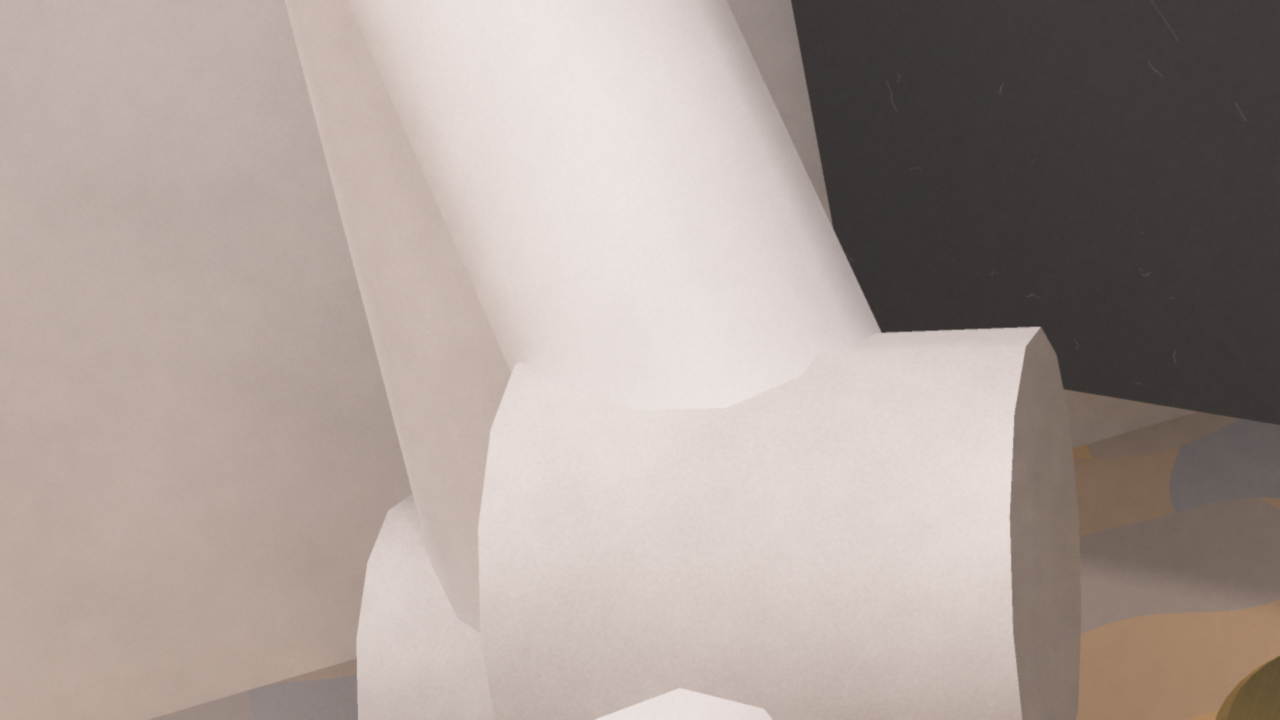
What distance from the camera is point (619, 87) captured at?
68.7 cm

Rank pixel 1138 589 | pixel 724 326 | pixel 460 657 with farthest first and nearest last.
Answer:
1. pixel 1138 589
2. pixel 460 657
3. pixel 724 326

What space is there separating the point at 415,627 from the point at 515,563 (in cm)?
21.8

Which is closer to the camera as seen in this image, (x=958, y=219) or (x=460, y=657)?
(x=460, y=657)

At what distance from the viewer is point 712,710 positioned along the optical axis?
0.660m

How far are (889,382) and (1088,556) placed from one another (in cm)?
40.5

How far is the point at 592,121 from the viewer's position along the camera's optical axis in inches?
26.94

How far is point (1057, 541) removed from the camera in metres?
0.702

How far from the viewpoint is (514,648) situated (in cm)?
66.7

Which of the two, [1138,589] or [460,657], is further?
[1138,589]

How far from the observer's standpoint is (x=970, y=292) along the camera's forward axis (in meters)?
0.973

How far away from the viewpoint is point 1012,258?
0.957 metres

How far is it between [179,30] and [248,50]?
21mm

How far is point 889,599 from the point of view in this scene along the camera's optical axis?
64.6 centimetres

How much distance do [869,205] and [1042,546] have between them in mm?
303

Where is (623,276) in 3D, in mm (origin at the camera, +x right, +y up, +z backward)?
(-3, 17, -679)

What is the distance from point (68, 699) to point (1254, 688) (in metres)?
0.415

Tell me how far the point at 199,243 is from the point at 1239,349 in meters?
0.308

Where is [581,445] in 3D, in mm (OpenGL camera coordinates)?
(-12, -17, -672)

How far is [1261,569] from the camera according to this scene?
1.036m

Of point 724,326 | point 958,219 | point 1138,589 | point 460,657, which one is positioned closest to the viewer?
point 724,326

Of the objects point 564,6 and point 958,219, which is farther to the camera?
point 958,219

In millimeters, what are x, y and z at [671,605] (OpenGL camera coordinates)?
(6, -49, -658)
